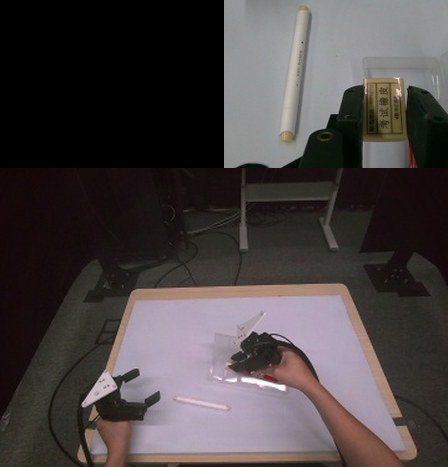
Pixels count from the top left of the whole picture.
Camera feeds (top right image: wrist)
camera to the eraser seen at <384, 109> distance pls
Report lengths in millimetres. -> In this image, the depth of the eraser seen at <384, 109> is roughly 85 millimetres.
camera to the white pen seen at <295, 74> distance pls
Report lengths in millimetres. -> In this image, the depth of the white pen seen at <295, 74> is roughly 200 millimetres.
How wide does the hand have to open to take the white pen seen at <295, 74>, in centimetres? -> The white pen seen at <295, 74> is approximately 1.4 centimetres in width.
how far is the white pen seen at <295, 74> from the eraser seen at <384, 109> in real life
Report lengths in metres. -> A string stretched from the eraser seen at <384, 109> to the white pen seen at <295, 74> would measure 0.138 metres.
